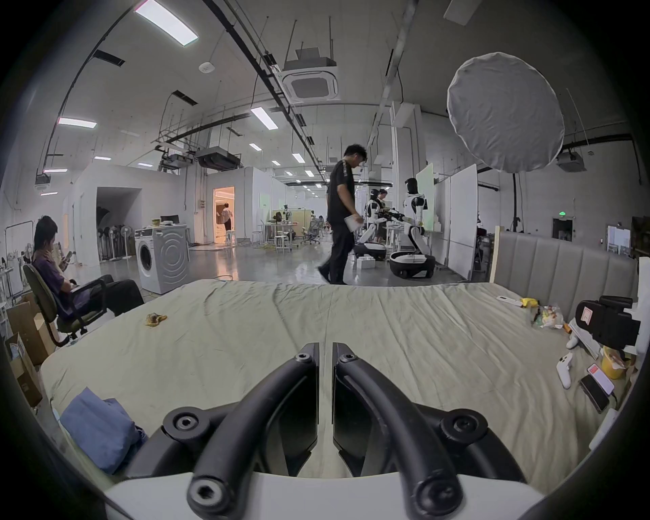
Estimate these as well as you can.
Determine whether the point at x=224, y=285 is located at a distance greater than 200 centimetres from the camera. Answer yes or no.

No.

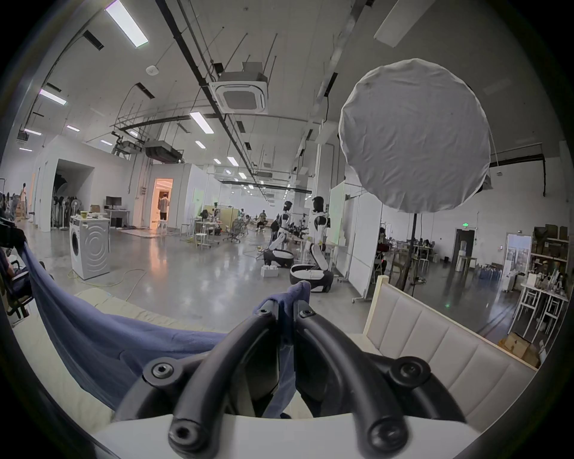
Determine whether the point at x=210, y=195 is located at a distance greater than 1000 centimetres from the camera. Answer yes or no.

No.

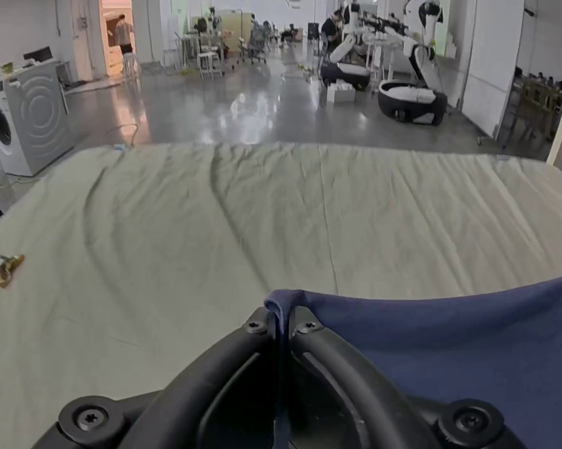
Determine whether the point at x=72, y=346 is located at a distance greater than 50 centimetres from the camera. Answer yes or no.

No.

